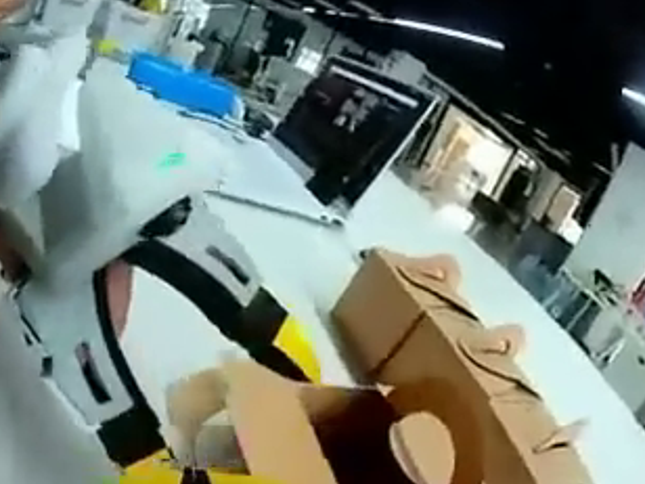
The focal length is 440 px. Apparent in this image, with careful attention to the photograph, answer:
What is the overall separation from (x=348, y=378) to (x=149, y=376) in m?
0.173

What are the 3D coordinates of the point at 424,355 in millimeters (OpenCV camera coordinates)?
(83, 86, 334)

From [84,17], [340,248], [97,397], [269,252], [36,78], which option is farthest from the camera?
[84,17]

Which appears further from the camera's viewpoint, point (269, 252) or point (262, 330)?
point (269, 252)

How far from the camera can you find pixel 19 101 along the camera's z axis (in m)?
0.091

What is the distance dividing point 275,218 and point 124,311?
1.334ft

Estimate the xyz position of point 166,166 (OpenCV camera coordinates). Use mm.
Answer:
(-45, -23, 122)

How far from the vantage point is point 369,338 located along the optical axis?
0.387 metres

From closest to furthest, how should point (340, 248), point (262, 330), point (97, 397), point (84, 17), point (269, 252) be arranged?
point (97, 397) → point (262, 330) → point (269, 252) → point (340, 248) → point (84, 17)

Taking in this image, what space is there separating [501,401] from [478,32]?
5.061 meters

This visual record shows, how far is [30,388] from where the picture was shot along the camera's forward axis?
0.616 feet

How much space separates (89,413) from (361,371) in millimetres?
269

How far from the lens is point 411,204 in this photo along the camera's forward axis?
51.09 inches

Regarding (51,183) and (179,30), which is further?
(179,30)

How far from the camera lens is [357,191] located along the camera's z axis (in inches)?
26.57

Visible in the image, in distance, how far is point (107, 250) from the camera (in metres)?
0.127

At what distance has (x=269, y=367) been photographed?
0.728ft

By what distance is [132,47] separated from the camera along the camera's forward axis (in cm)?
180.6

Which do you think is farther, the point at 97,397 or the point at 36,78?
the point at 97,397

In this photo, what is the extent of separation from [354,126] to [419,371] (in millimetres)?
503

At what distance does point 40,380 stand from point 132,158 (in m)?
0.162

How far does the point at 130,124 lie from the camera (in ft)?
0.388

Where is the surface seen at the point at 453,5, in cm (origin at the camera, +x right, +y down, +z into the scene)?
(154.9, -245.1, 409.5)
